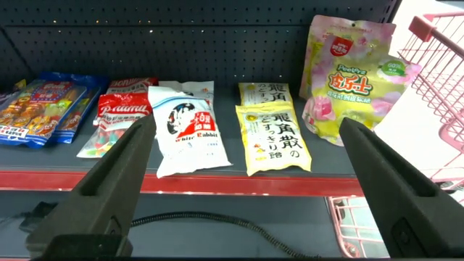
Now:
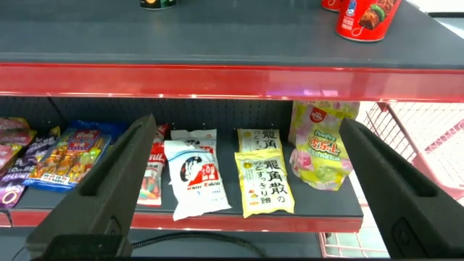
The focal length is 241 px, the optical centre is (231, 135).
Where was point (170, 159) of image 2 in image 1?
[154, 107]
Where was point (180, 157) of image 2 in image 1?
[167, 104]
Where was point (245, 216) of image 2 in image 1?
[249, 173]
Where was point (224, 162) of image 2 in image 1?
[222, 117]
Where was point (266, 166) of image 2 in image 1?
[274, 118]
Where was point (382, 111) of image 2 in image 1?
[423, 41]
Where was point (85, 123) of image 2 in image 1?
[57, 75]
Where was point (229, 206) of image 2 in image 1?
[229, 163]
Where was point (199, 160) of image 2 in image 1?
[191, 107]
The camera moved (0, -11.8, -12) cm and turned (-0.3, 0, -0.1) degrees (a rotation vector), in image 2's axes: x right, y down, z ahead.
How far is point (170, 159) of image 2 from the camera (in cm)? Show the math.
In image 1: (154, 107)
Lens distortion: small
Corrected for the turn = (154, 107) rotated by (0.3, 0, 0.1) degrees = (154, 106)
Parallax in y = 106 - 159 = -53 px
Pixels from centre = 106 - 135 = -29 px
Depth = (focal length * move down - pixels from centre * move ahead) / parallax = (241 * (-11.8) - (-29) * (-12)) / (-53) = (-2843.8 - 348) / (-53) = -3191.8 / (-53) = 60.2 cm
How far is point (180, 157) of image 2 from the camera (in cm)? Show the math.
In image 1: (167, 104)
Lens distortion: small
Corrected for the turn = (167, 104) rotated by (0.3, 0, 0.1) degrees = (167, 103)
Parallax in y = 103 - 157 = -54 px
Pixels from centre = 103 - 135 = -32 px
Depth = (focal length * move down - pixels from centre * move ahead) / parallax = (241 * (-11.8) - (-32) * (-12)) / (-54) = (-2843.8 - 384) / (-54) = -3227.8 / (-54) = 59.8 cm
